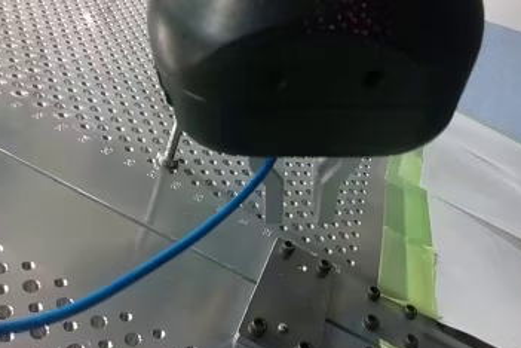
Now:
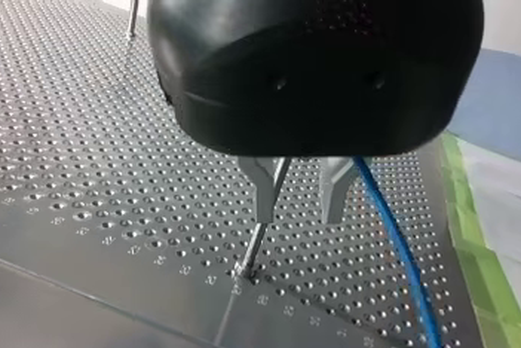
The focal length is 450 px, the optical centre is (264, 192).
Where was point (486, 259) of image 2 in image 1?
[414, 194]
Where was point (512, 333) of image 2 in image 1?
[413, 252]
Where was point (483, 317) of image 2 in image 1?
[389, 235]
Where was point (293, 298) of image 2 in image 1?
[206, 189]
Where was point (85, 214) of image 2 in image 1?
[22, 93]
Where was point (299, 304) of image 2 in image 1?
[210, 194]
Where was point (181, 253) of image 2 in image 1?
[108, 138]
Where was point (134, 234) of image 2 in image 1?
[66, 116]
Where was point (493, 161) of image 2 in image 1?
[462, 123]
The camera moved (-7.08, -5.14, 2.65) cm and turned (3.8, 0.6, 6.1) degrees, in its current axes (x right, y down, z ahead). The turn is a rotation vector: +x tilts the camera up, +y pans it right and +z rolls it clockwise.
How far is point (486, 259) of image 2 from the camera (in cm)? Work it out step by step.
Match in image 1: (414, 194)
Lens distortion: small
With the camera's turn undone = (414, 194) rotated by (-3.8, -0.6, -6.1) degrees = (410, 208)
Disparity in x = 410 - 486 = -76 px
Pixels from centre = 410 - 264 = 146 px
Depth = (focal length · move right - pixels from centre · move ahead) / disparity = (450 · (-7.08) - 146 · 2.65) / (-76) = (-3186 - 386.9) / (-76) = -3572.9 / (-76) = 47.0 cm
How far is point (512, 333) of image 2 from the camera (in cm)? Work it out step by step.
Match in image 1: (413, 252)
Lens distortion: small
With the camera's turn undone = (413, 252) rotated by (-3.8, -0.6, -6.1) degrees = (416, 266)
Disparity in x = 416 - 512 = -96 px
Pixels from centre = 416 - 264 = 152 px
Depth = (focal length · move right - pixels from centre · move ahead) / disparity = (450 · (-7.08) - 152 · 2.65) / (-96) = (-3186 - 402.8) / (-96) = -3588.8 / (-96) = 37.4 cm
